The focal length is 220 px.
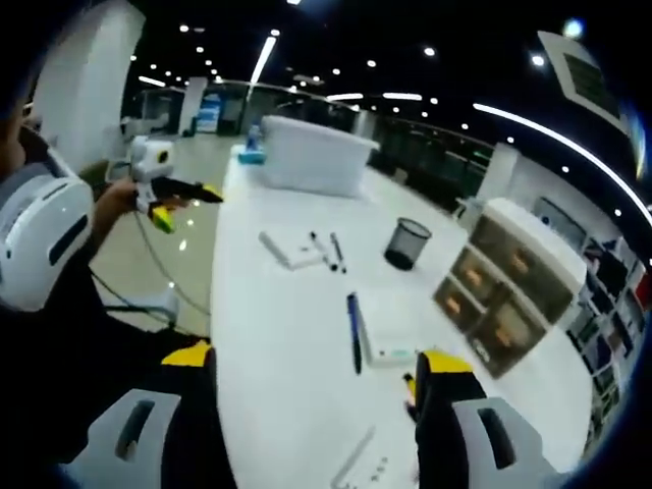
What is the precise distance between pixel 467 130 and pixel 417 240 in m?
5.436

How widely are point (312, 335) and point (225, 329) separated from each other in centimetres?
11.3

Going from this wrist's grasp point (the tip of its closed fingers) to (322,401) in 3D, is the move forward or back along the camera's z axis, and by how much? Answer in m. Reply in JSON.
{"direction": "forward", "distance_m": 0.068}

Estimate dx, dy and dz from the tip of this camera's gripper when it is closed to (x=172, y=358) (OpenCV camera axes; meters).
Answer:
(-0.084, -0.003, -0.049)

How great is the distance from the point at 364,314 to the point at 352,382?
107 mm

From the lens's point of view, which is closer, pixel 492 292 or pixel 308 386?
pixel 308 386

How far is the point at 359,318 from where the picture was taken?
0.996 ft

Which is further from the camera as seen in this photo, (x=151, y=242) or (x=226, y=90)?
(x=226, y=90)

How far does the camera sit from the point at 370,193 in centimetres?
101.6

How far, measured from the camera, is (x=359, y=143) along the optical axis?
675mm

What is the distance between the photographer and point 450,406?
51mm

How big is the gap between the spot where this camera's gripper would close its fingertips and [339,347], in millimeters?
155

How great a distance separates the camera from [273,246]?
0.401 meters

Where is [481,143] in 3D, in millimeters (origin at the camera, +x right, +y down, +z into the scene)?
(3802, -2570, 3543)

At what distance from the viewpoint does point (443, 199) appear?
4564 millimetres

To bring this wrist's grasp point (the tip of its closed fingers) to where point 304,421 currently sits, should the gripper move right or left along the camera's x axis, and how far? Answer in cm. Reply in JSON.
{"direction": "left", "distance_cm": 2.7}

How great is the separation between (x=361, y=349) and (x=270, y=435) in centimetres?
16.0

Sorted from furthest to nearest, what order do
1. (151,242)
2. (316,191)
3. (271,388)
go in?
(151,242)
(316,191)
(271,388)

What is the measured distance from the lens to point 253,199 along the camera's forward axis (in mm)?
592

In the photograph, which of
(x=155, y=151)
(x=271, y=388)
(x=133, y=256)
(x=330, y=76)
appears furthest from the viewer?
(x=330, y=76)

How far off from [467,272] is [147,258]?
204.9cm

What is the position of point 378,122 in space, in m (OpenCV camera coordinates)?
(1.634, -3.612, 5.102)

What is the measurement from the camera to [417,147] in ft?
15.362

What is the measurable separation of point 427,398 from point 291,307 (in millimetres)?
255

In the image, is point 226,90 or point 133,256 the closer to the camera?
point 133,256

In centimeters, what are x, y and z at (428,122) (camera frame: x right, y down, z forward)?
(272.5, -325.3, 422.1)

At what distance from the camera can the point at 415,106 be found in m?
4.253
